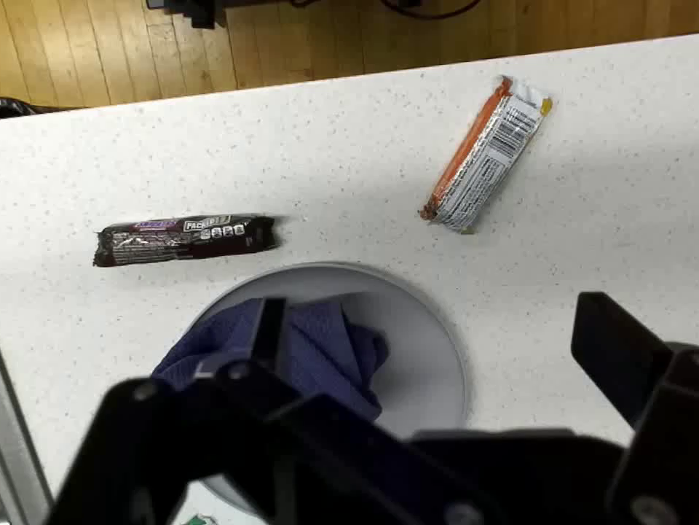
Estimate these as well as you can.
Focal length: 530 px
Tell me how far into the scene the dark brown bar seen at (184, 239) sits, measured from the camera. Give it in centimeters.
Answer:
The depth is 39.7 cm.
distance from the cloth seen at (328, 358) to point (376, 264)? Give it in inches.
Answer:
approx 3.8 in
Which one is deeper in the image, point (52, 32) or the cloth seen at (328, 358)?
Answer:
Point (52, 32) lies farther out.
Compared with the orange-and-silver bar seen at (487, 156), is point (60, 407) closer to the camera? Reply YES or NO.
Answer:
NO
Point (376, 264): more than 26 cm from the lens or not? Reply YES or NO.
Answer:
YES
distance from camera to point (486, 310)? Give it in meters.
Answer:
Depth: 0.468 m.
